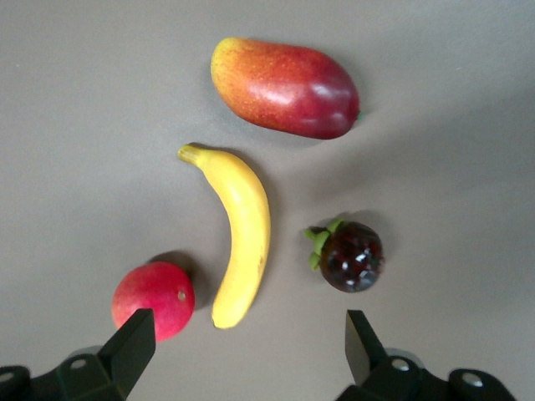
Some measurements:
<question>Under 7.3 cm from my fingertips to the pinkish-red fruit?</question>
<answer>nope</answer>
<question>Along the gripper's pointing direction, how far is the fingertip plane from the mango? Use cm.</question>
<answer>~7.8 cm</answer>
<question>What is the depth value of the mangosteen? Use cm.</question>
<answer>~26.9 cm</answer>
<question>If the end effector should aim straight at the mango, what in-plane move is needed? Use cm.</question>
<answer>2.0 cm to the right; 13.9 cm up</answer>
